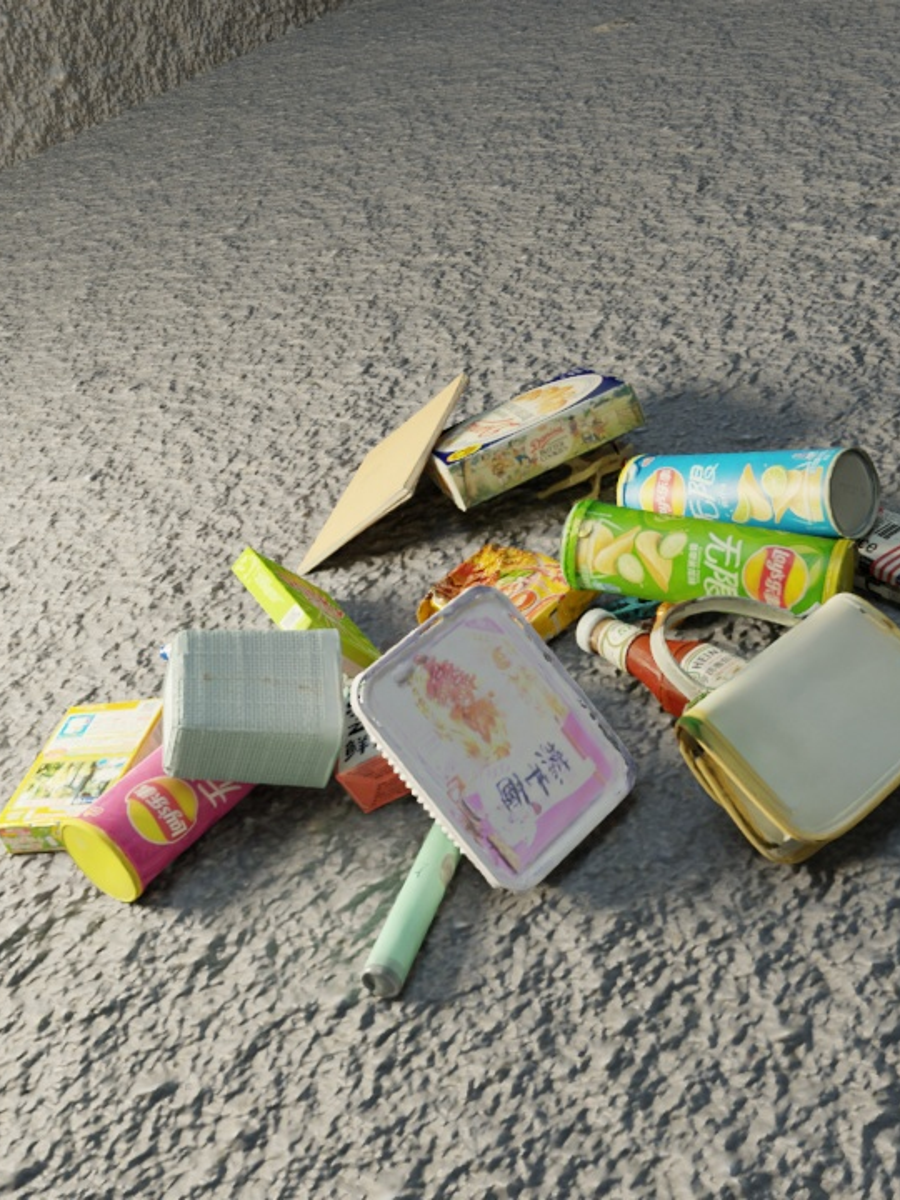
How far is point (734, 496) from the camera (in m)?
1.166
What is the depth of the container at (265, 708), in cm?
104.8
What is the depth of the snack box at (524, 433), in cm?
139.2
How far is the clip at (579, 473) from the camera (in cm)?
137.9
